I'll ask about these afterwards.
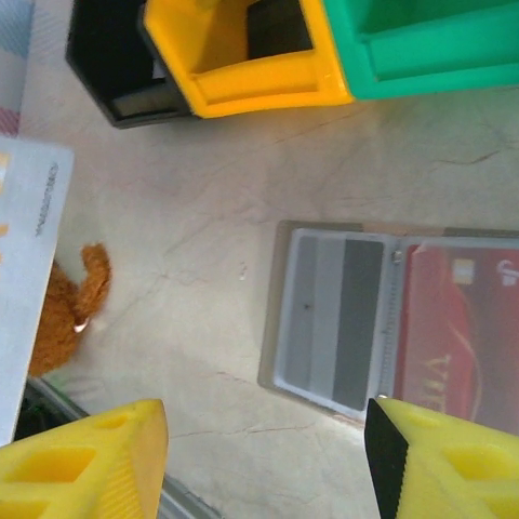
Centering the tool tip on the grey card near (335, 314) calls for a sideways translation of 4 centimeters right.
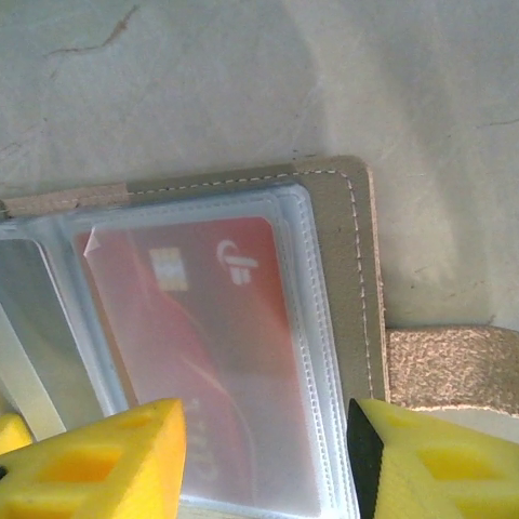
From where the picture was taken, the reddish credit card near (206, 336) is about 11 centimeters away.
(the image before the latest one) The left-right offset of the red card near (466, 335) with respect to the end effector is 9 centimeters right.
